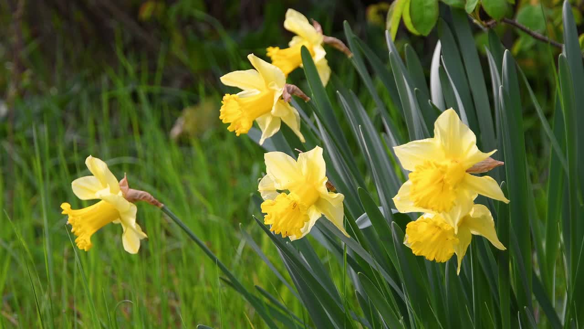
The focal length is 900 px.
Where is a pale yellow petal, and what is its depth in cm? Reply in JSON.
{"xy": [456, 138], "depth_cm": 59.3}
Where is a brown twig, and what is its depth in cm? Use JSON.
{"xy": [526, 31], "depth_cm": 78.4}
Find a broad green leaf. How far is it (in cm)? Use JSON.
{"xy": [517, 178], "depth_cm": 67.6}
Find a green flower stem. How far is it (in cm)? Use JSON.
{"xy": [222, 267], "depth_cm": 73.0}
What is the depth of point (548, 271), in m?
0.771
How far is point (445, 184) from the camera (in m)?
0.583
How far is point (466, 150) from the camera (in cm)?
59.1
